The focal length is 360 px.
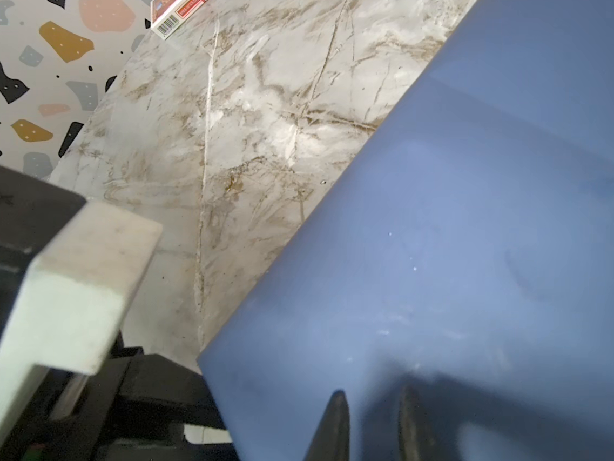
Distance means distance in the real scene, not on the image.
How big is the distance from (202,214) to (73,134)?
393 millimetres

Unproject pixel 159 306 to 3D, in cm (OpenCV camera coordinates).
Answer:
(-10.8, 5.3, 30.8)

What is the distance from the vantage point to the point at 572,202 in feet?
0.267

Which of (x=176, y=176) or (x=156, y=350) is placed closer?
(x=156, y=350)

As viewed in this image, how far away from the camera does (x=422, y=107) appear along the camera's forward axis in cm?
12.0

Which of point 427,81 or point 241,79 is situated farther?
point 241,79

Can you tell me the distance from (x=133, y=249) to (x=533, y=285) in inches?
4.00

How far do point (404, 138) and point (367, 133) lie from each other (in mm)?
115

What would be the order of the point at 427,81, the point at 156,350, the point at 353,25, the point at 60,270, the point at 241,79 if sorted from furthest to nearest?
the point at 241,79 > the point at 156,350 > the point at 353,25 > the point at 427,81 > the point at 60,270

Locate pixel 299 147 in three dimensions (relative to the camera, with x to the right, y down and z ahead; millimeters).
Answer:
(-4, -57, 267)

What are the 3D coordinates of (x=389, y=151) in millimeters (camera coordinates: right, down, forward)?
(29, -26, 124)

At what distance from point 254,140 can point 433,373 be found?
0.243 meters

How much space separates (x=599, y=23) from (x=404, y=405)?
113 millimetres

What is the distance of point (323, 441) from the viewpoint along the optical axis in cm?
7.9

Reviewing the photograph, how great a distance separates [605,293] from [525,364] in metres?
0.024

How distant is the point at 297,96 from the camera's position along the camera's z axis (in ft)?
0.938

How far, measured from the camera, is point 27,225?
9.3cm

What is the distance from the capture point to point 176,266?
0.310m

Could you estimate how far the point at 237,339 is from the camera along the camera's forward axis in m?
0.142

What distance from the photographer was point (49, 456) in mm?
130

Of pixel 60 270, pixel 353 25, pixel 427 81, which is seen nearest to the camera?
pixel 60 270

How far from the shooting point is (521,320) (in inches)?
3.28

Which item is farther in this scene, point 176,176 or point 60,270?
point 176,176
